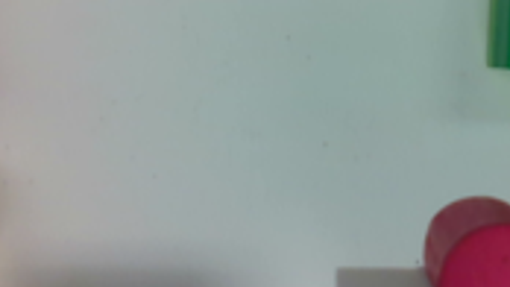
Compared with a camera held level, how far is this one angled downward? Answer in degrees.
approximately 82 deg
